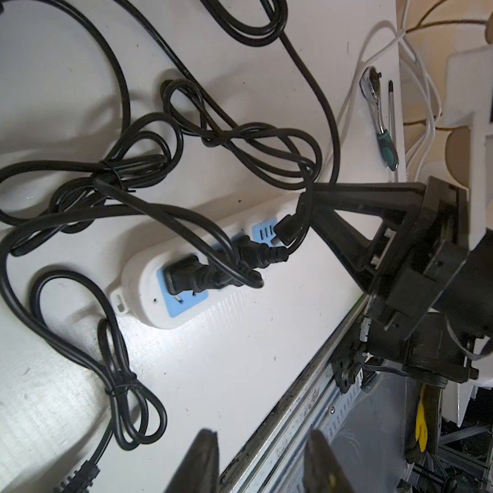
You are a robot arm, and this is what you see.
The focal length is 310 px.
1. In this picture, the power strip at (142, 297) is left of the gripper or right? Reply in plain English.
Measured against the claw, the power strip at (142, 297) lies left.
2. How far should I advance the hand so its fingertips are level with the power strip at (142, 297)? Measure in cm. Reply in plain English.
The approach-axis offset between the TCP and the power strip at (142, 297) is 10.0 cm.
